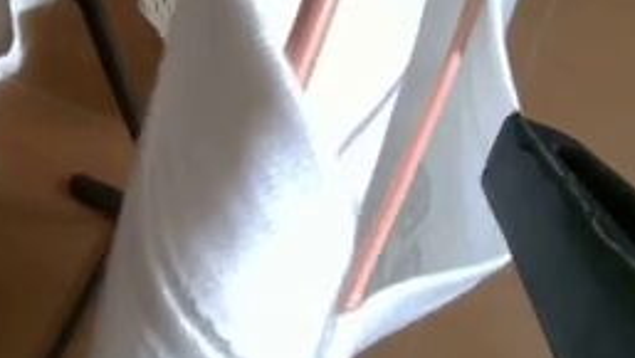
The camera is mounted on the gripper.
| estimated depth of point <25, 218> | 127 centimetres |
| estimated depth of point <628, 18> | 144 centimetres |
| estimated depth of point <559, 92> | 140 centimetres |
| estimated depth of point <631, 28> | 144 centimetres |
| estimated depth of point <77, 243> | 126 centimetres |
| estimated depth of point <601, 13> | 145 centimetres |
